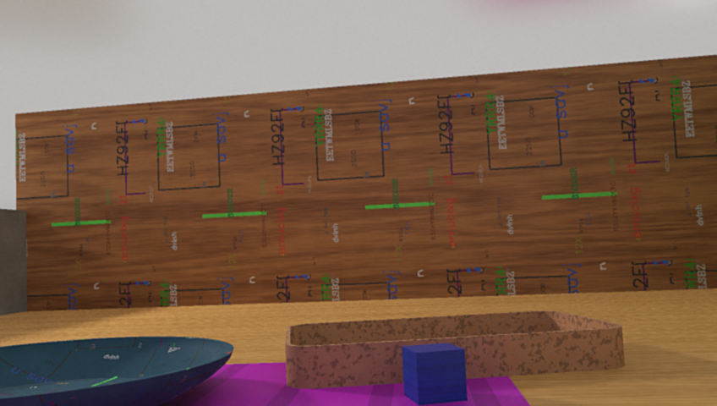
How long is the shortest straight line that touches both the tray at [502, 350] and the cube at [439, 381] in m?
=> 0.031 m
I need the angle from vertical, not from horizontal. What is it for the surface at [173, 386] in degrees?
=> 49°
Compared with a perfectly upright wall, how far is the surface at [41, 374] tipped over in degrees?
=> 64°
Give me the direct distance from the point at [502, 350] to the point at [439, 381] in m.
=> 0.080 m
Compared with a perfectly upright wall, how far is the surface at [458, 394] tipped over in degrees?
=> 0°
